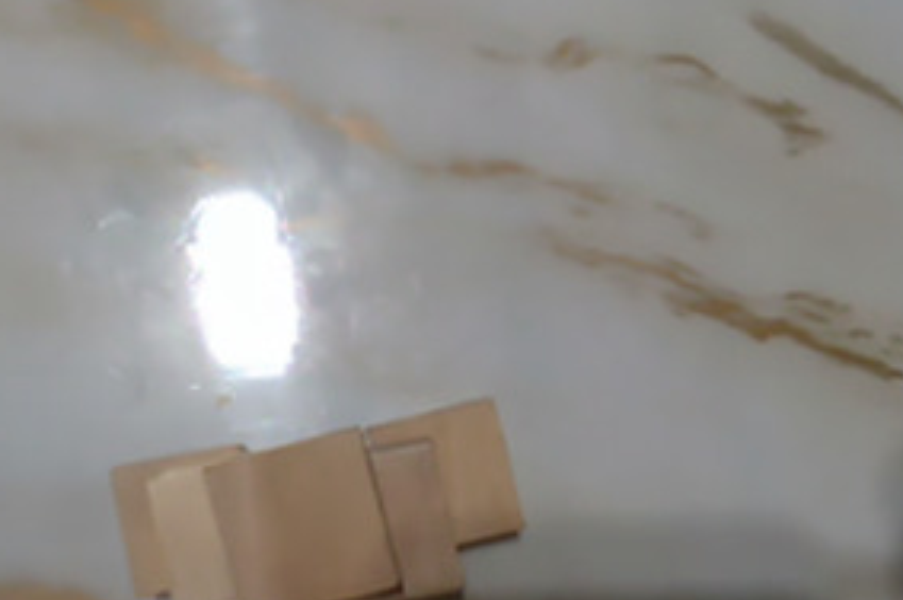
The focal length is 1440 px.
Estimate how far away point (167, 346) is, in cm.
34.9
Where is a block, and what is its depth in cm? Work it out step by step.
Position in the image: (464, 429)
Edge pixels: (429, 412), (463, 545)
Size in the image = √((463 - 429)² + (545 - 412)²) = 137 px
Actual size ≈ 3.0 cm
Depth = focal length × actual size / size in the image = 1440 × 3.0 / 137 = 31.5 cm
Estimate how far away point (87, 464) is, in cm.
34.9
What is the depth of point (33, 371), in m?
0.350
